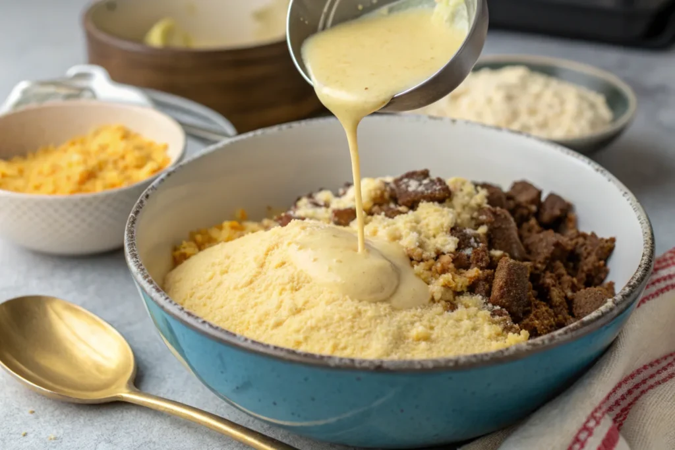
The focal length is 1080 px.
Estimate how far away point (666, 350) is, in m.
0.558
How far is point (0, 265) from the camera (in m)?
0.675
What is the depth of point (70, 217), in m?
0.646
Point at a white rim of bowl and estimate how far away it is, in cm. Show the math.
Pixel: (395, 365)
Edges: (132, 276), (646, 280)
Apparent span = √((646 − 132)² + (280 − 276)²) = 514 px
True span ≈ 23.5 cm
Depth = focal length × true span / apparent span = 1080 × 23.5 / 514 = 49.4 cm
